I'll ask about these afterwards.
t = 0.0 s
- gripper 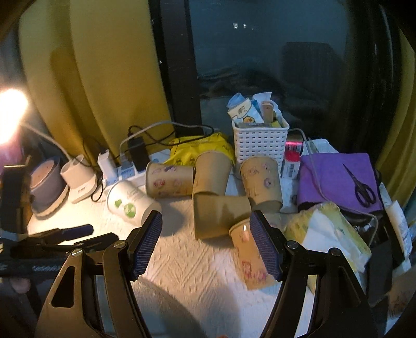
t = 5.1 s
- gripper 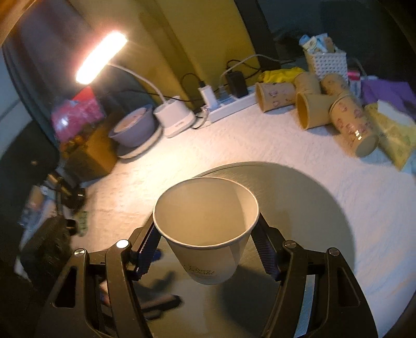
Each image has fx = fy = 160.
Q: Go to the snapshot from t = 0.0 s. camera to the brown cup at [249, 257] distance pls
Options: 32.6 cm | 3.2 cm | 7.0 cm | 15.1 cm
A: 15.1 cm
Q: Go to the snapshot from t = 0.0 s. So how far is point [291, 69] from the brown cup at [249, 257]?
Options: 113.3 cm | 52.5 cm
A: 52.5 cm
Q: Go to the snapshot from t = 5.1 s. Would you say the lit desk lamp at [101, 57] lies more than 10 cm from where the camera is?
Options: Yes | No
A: Yes
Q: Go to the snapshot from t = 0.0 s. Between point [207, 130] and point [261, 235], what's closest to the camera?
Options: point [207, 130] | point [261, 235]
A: point [261, 235]
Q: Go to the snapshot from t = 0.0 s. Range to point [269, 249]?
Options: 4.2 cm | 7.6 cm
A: 7.6 cm
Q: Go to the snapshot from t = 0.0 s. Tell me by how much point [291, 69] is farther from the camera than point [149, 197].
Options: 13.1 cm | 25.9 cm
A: 13.1 cm
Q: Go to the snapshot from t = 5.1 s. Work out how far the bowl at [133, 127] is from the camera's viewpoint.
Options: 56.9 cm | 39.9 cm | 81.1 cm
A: 39.9 cm
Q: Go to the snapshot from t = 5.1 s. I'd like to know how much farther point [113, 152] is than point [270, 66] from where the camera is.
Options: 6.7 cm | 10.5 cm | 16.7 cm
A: 10.5 cm
